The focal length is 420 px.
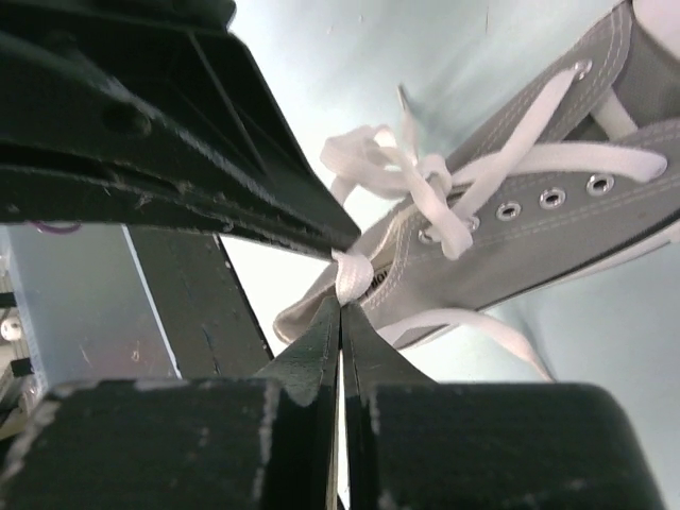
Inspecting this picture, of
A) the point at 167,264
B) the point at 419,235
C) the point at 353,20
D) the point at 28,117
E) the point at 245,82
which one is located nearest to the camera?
the point at 28,117

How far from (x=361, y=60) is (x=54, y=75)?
226mm

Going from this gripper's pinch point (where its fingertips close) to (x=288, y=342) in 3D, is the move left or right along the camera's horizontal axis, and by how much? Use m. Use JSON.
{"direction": "left", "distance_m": 0.027}

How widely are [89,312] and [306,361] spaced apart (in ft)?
1.77

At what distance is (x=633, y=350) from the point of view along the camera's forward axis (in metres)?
0.19

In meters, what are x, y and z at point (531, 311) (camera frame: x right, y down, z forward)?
(0.097, 0.028, 0.214)

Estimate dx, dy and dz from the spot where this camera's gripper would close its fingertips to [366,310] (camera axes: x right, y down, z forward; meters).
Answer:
(0.012, 0.009, 0.056)

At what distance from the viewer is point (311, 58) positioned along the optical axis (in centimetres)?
29.6

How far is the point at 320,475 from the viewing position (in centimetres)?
6.2

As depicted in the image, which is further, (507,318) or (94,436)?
(507,318)

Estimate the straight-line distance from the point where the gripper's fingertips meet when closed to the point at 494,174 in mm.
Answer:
74

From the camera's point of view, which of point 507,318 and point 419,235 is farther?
point 507,318

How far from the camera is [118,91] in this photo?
0.09m

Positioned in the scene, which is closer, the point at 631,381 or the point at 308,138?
the point at 631,381

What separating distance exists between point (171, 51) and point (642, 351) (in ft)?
0.73

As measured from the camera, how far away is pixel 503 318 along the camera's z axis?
8.79 inches

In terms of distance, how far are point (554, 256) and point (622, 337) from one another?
0.06 metres

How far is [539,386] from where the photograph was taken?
0.113 ft

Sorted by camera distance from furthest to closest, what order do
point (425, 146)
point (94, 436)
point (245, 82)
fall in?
point (425, 146) → point (245, 82) → point (94, 436)

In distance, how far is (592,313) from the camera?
198mm

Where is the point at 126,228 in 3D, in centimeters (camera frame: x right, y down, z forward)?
(-24.2, -3.1, 45.8)

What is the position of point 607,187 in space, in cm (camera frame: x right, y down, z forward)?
(9.8, -2.6, 15.4)

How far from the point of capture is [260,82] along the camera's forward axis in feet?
0.46

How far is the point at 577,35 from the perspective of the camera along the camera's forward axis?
7.77 inches

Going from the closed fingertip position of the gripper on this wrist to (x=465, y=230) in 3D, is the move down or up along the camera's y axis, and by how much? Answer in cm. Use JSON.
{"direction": "up", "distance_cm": 2.7}

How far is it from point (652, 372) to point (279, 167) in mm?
186

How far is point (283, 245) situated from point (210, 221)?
0.02 metres
